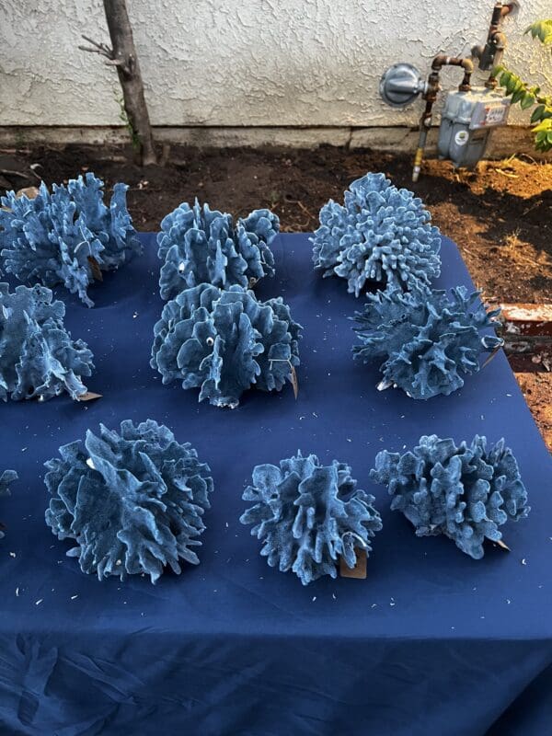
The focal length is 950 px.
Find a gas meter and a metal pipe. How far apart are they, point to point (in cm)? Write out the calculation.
Gas meter: pixel (470, 124), depth: about 310.9 cm
Metal pipe: pixel (433, 97), depth: about 317.6 cm
Difference across the image: about 15.3 cm
Depth difference = 317.6 - 310.9 = 6.7 cm
Distance = sqrt(difference across the image^2 + depth difference^2) = sqrt(15.3^2 + 6.7^2) = 16.7 cm
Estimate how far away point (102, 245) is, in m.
2.26
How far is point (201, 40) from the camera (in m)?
3.32
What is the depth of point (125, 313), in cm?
223.3
